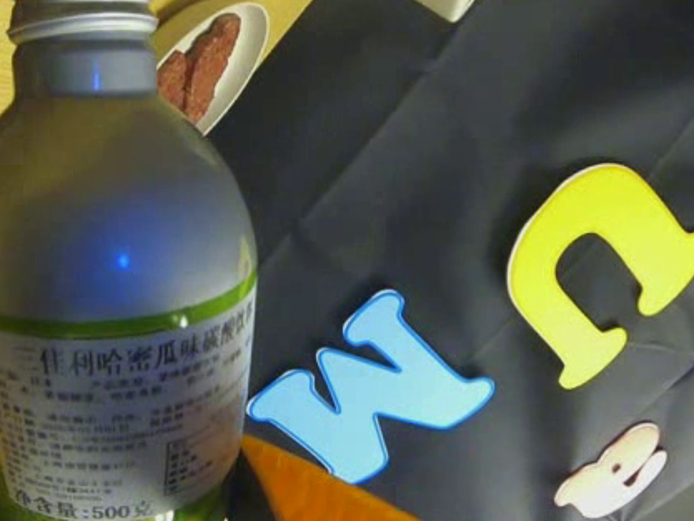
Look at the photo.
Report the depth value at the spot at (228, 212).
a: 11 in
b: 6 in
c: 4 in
c
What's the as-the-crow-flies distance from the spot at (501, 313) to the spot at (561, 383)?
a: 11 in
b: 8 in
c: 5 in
b
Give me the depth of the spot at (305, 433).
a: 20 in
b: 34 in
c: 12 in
b
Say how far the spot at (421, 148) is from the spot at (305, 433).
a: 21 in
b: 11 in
a
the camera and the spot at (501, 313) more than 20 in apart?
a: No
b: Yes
b
